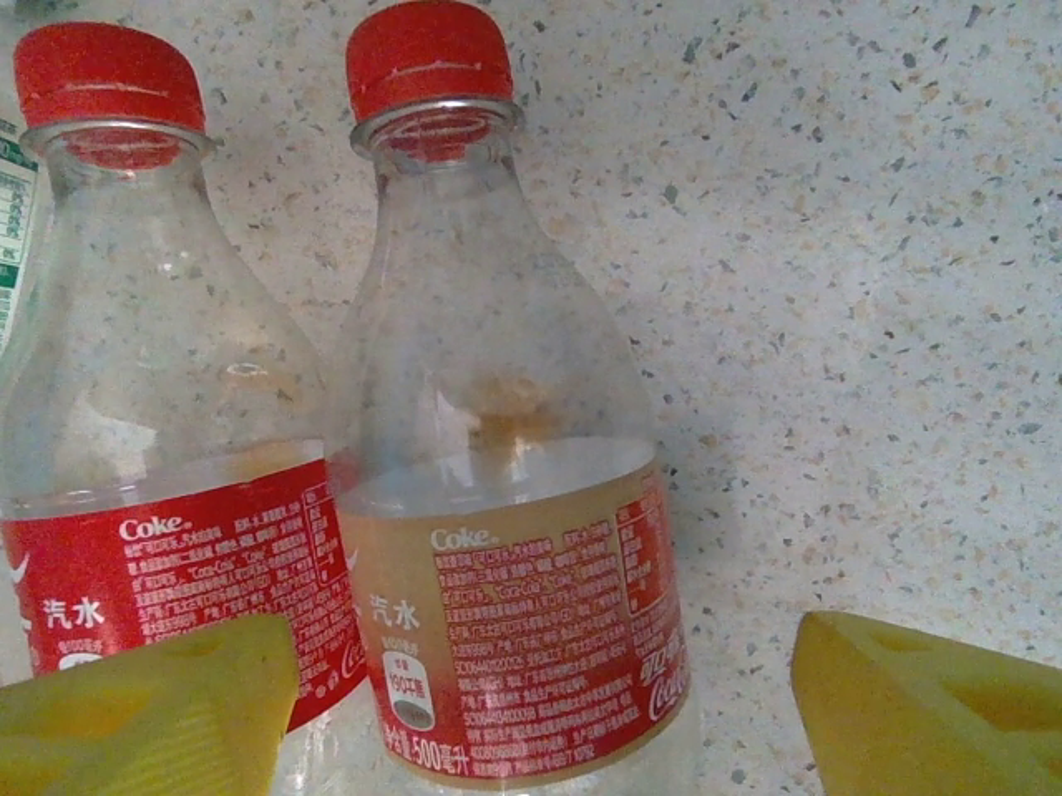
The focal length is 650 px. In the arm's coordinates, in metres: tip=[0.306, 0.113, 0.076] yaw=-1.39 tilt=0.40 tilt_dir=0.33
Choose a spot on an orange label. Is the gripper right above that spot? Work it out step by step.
Orange label: pixel (521, 626)
Going straight down, the gripper lands at: (545, 630)
Error right in the image ≈ -0.004 m
Error up in the image ≈ 0.001 m
Image right, in the arm's axes = (cos(yaw), sin(yaw)) = (cos(-1.39), sin(-1.39)) = (0.180, -0.984)
Image up, in the arm's axes = (-sin(yaw), cos(yaw)) = (0.984, 0.180)
Move = error right · image right + error up · image up = -0.004 · (0.180, -0.984) + 0.001 · (0.984, 0.180) = (0.000, 0.004) m
New position = tip + move = (0.306, 0.113) + (0.000, 0.004) = (0.306, 0.117) m
Length of the move = √(0.000² + 0.004²) = 0.004 m
Lined up (within 0.02 m)? 0.004 < 0.02, so yes
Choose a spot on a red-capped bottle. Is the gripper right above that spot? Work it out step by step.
Red-capped bottle: pixel (503, 513)
Going straight down, the gripper lands at: (545, 630)
Error right in the image ≈ -0.006 m
Error up in the image ≈ 0.018 m
Image right, in the arm's axes = (cos(yaw), sin(yaw)) = (cos(-1.39), sin(-1.39)) = (0.180, -0.984)
Image up, in the arm's axes = (-sin(yaw), cos(yaw)) = (0.984, 0.180)
Move = error right · image right + error up · image up = -0.006 · (0.180, -0.984) + 0.018 · (0.984, 0.180) = (0.017, 0.009) m
New position = tip + move = (0.306, 0.113) + (0.017, 0.009) = (0.323, 0.122) m
Length of the move = √(0.017² + 0.009²) = 0.019 m
Lined up (within 0.02 m)? 0.019 < 0.02, so yes
